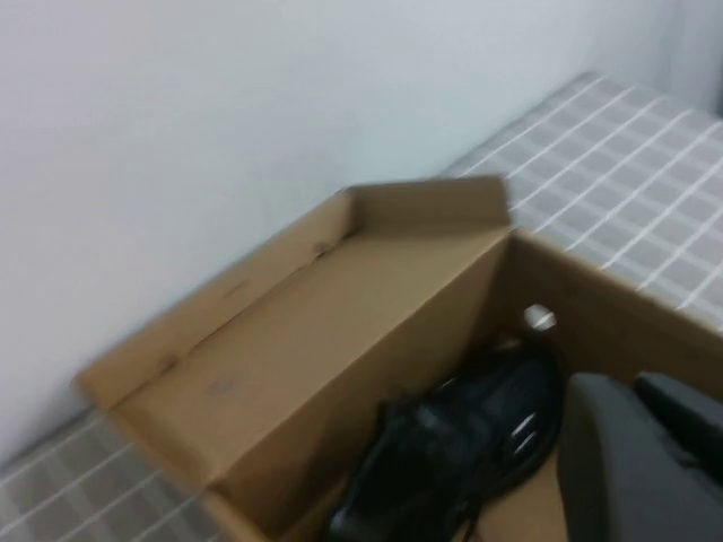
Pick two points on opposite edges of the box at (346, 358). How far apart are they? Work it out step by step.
Physical size ≈ 35.9 cm
Edge pixels: (127, 436), (597, 271)
Size in pixels = √((597 - 127)² + (436 - 271)²) = 498 px
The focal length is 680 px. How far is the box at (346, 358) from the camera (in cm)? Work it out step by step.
Distance from the camera = focal length · physical size / size in pixels = 680 · 35.9 / 498 = 49.0 cm
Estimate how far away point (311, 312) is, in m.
0.555
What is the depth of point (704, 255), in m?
0.681
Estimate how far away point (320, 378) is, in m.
0.455
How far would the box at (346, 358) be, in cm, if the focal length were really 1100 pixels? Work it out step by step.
Distance from the camera = focal length · physical size / size in pixels = 1100 · 35.9 / 498 = 79.3 cm
